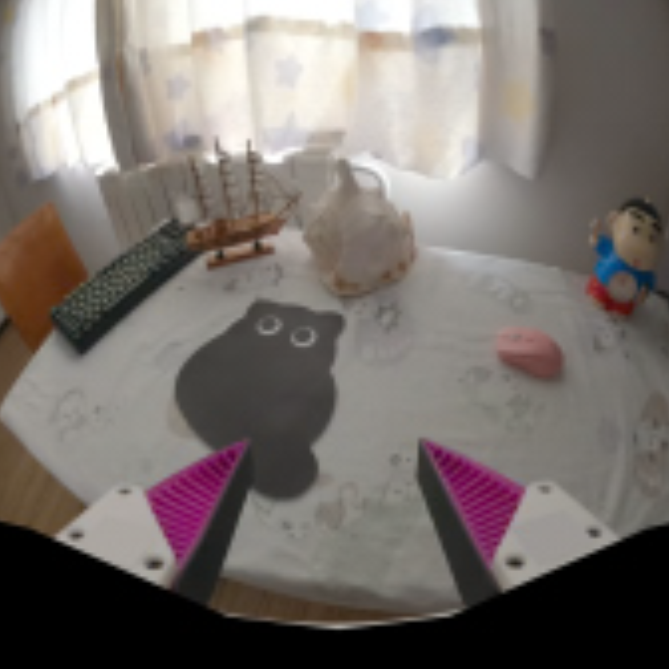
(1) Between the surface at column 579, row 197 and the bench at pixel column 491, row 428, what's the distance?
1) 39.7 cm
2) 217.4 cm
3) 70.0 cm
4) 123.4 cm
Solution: 3
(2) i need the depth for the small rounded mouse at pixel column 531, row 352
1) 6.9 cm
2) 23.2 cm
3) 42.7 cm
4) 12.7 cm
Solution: 3
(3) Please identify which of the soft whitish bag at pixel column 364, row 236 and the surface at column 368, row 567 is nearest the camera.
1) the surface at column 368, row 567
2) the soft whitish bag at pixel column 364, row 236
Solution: 1
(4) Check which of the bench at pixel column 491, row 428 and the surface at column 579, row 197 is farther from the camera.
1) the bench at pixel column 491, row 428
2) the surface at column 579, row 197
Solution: 2
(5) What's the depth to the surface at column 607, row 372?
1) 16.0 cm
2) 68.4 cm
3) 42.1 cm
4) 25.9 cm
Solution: 3
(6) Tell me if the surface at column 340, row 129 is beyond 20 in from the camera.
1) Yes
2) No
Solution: 1
